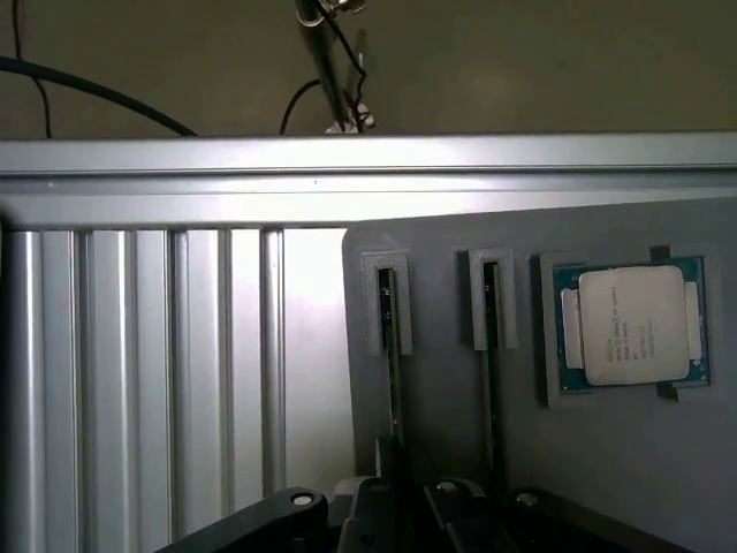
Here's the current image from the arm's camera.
Pick the farther one: the spot at column 105, row 351 or the ram at column 390, row 346. Tell me briefly.
It's the spot at column 105, row 351.

Pick the farther one: the spot at column 423, row 471 or the spot at column 518, row 362. Tell me briefly.
It's the spot at column 518, row 362.

Pick the farther one: the spot at column 133, row 166 or the spot at column 403, row 298. Tell me briefly.
It's the spot at column 133, row 166.

Tell me the distance from the viewpoint to the spot at column 466, row 228. (Unit: mm) Tell me briefly.
Roughly 176 millimetres from the viewpoint.

Guess how far the grey holder at column 443, row 403 is from the lens. (Unit: mm) Tell me briefly.
About 177 millimetres from the camera.

What's the depth of the spot at column 153, row 330 in this frame, in mm? Tell me briefly.
Looks like 190 millimetres.

